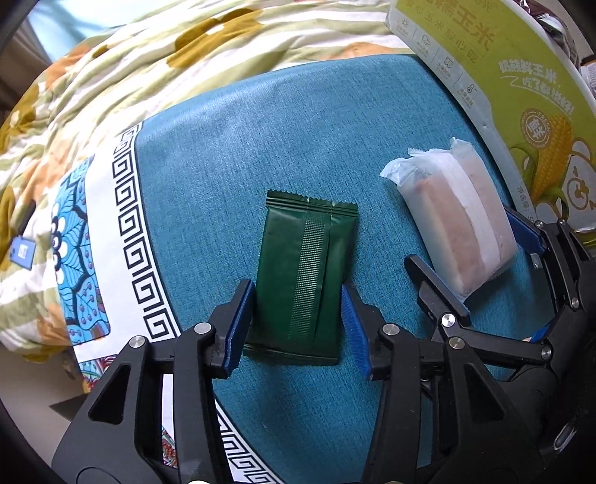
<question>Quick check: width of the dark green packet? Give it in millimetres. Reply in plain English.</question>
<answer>My estimate is 43 mm.</answer>
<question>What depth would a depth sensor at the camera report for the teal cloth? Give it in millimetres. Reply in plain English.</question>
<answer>Roughly 137 mm.</answer>
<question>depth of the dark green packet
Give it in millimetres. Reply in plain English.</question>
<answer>112 mm from the camera.</answer>
